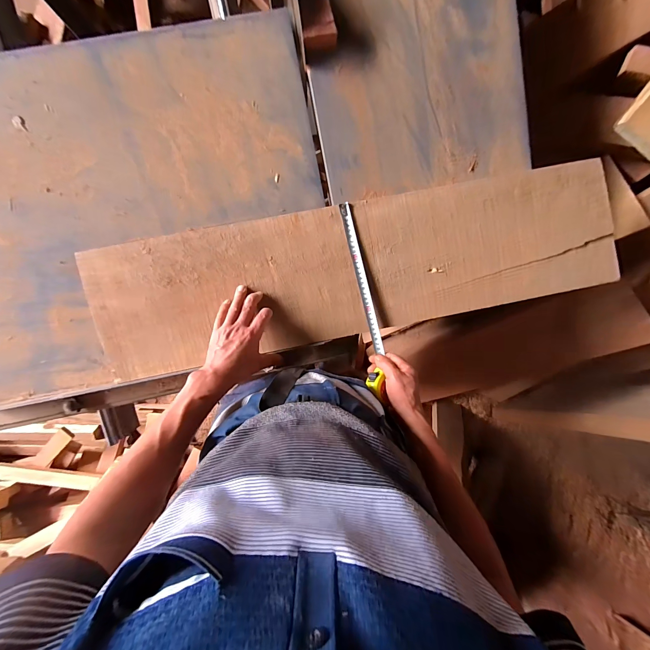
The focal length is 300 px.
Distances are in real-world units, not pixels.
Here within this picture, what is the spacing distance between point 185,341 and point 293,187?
0.351 metres

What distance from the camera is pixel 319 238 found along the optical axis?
550mm

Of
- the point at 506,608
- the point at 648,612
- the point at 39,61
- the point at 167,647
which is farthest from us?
the point at 648,612

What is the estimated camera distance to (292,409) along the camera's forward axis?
13.89 inches

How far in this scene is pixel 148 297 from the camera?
53.6cm

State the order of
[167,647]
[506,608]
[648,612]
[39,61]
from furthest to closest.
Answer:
1. [648,612]
2. [39,61]
3. [506,608]
4. [167,647]

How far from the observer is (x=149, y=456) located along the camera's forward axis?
363mm

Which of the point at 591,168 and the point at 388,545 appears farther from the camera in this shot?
the point at 591,168

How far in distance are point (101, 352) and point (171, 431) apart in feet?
0.910

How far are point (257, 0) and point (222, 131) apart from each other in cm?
102.2

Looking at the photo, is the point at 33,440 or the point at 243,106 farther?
the point at 33,440

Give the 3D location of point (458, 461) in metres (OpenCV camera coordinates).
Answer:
(0.513, 0.525, 1.142)

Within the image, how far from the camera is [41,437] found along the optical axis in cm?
117.7

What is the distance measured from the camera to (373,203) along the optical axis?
552 mm

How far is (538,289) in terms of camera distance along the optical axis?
58.8 cm

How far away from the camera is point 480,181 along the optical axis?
0.573m

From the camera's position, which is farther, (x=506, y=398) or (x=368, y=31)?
(x=506, y=398)

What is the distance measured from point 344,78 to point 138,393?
2.333 ft

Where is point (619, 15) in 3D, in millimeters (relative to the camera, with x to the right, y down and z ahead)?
(674, -708, 681)

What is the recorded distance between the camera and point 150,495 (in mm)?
348

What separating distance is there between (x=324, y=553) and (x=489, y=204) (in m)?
0.612

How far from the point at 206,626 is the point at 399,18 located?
32.65 inches

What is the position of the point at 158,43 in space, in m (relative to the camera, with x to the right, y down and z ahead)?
(-0.286, -0.482, 0.510)
